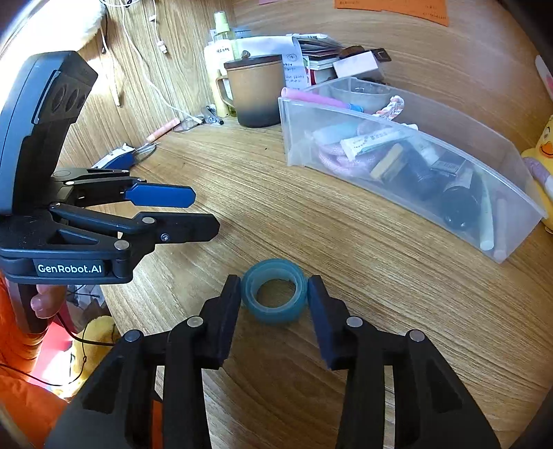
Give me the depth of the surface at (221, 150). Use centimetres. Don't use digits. Twenty-seven centimetres
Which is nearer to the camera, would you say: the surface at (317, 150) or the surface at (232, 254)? The surface at (232, 254)
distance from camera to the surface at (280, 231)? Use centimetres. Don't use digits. Seventeen centimetres
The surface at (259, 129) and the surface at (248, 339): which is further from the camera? The surface at (259, 129)
